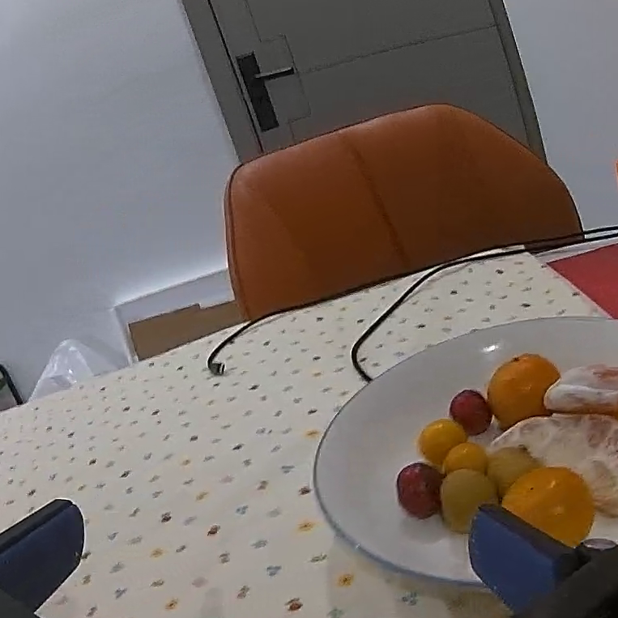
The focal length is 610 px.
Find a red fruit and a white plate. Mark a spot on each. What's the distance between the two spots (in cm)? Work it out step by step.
Red fruit: pixel (419, 479), depth ≈ 27.3 cm
White plate: pixel (370, 439), depth ≈ 32.1 cm
Offset in the image plane ≈ 2.1 cm
Depth offset = 32.1 - 27.3 = 4.8 cm
Straight-line distance = √(offset in the image plane² + depth offset²) = √(2.1² + 4.8²) = 5.2 cm
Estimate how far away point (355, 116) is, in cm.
164.5
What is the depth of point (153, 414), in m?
0.515
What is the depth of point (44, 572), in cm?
11.1
